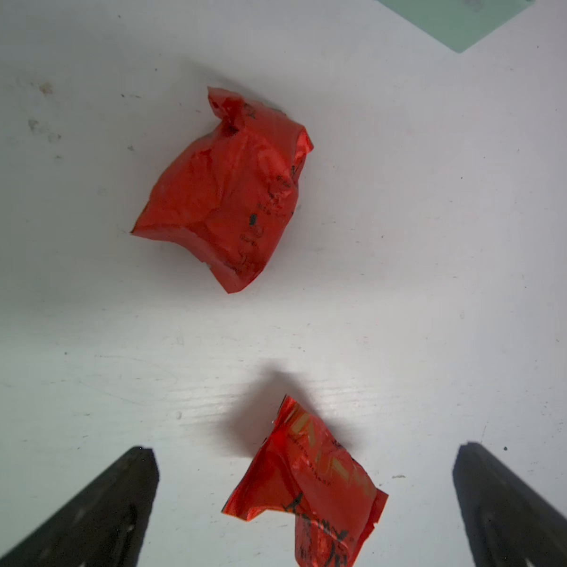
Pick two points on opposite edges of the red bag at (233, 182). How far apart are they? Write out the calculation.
Physical size ≈ 6.7 cm
Endpoints: (193, 254), (274, 110)
Size in pixels = √((274 − 193)² + (254 − 110)²) = 165 px
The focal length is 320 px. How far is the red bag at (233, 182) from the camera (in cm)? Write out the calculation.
Depth = focal length × physical size ÷ size in pixels = 320 × 6.7 ÷ 165 = 13.0 cm
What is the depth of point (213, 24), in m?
0.145
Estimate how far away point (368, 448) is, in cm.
19.9
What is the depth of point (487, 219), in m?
0.204
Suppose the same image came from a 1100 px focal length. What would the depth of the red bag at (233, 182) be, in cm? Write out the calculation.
Depth = focal length × physical size ÷ size in pixels = 1100 × 6.7 ÷ 165 = 44.7 cm
